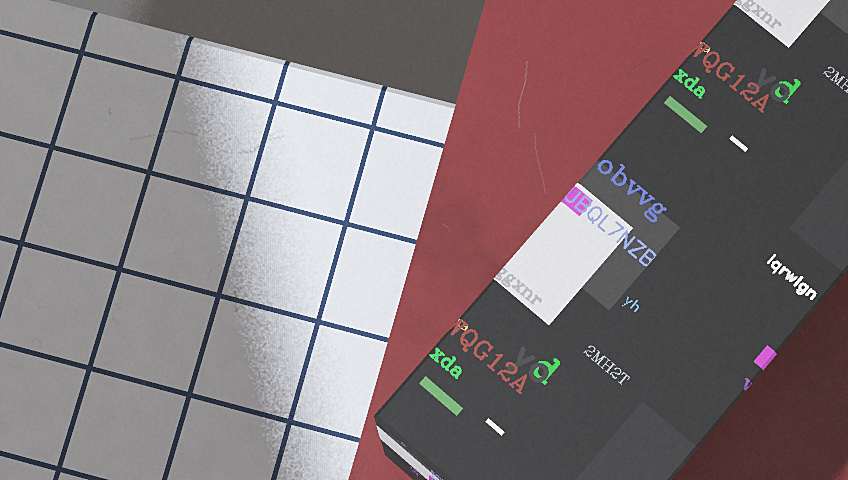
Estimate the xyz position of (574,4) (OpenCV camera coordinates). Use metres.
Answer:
(0.046, -0.071, 0.598)

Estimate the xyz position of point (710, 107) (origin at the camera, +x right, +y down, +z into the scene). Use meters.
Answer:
(0.071, -0.033, 0.489)

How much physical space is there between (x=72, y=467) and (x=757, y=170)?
21.9 cm

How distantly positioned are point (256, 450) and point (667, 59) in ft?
0.555

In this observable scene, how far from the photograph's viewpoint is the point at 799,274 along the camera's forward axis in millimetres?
480

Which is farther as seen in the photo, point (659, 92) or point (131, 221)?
point (131, 221)

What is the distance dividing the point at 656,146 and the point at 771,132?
2.9 centimetres

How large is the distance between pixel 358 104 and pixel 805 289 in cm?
16.9

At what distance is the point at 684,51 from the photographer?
0.595m

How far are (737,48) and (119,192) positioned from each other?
197mm

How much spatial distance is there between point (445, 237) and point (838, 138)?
0.138 m

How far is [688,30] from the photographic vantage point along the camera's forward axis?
0.596 m

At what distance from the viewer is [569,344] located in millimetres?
477

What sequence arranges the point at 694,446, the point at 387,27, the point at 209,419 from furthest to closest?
the point at 387,27
the point at 209,419
the point at 694,446

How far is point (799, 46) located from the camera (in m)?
0.492

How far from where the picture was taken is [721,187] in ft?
1.591

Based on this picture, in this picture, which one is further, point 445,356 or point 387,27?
point 387,27

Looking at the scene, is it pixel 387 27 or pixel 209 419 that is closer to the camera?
pixel 209 419

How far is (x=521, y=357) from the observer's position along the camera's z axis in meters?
0.477

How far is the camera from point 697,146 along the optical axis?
48.7 centimetres

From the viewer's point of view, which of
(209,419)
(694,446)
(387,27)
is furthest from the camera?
(387,27)

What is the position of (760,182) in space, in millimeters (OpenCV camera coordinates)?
(83, -14, 485)

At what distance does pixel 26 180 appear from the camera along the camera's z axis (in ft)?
1.935
